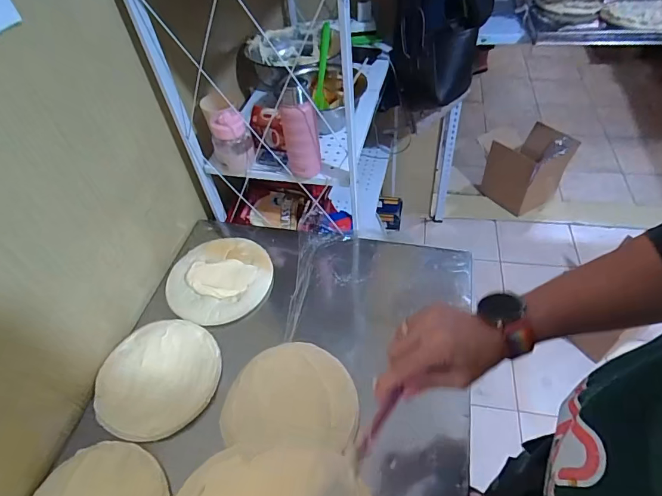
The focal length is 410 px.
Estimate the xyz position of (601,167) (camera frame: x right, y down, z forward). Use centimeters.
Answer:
(126.3, -37.7, 193.3)

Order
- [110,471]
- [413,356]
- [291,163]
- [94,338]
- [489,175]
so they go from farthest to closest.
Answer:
1. [489,175]
2. [291,163]
3. [94,338]
4. [110,471]
5. [413,356]

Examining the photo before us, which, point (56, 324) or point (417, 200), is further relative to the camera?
point (417, 200)

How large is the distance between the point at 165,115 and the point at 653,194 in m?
1.984

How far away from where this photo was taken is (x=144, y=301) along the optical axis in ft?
2.621

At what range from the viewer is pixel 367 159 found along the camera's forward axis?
1.445 meters

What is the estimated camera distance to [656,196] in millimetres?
1775

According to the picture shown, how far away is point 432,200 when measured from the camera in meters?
1.863

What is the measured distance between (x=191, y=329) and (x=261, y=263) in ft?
0.594

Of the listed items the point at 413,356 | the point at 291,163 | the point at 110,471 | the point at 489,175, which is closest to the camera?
the point at 413,356

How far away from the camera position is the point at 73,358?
65.7cm

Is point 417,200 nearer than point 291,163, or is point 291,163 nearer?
point 291,163

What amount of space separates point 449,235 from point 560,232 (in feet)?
1.492

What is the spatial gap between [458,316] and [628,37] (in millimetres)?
1165

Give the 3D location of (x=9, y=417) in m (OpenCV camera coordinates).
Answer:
(-0.443, 0.234, 0.571)

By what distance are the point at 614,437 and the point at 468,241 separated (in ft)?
5.360

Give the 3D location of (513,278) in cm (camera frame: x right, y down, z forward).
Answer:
(71.4, 12.0, 162.2)

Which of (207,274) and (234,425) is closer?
(234,425)

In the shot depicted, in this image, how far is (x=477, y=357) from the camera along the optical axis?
0.366m

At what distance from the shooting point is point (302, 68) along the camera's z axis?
0.940 meters

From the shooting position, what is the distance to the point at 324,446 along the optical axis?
0.578 meters

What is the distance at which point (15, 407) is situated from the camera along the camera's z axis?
0.578 metres

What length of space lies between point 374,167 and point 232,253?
794mm
